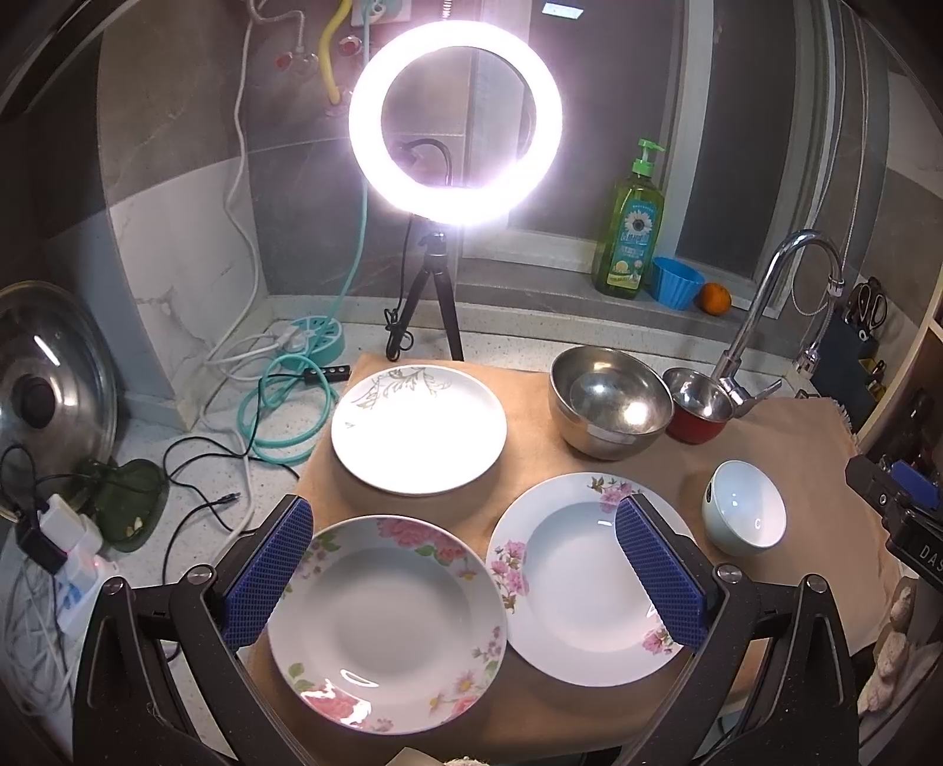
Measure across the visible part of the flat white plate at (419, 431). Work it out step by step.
Physical span ≈ 17.9 cm
Edges: (331, 430), (507, 430)
Span in the image = 507 - 331 = 176 px
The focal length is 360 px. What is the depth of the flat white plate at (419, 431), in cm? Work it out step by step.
Depth = focal length * physical span / span in the image = 360 * 17.9 / 176 = 36.6 cm
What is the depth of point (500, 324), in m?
0.602
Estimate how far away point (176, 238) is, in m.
0.329
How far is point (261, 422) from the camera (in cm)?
42.7
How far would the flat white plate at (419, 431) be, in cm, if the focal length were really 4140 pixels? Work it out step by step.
Depth = focal length * physical span / span in the image = 4140 * 17.9 / 176 = 421.1 cm
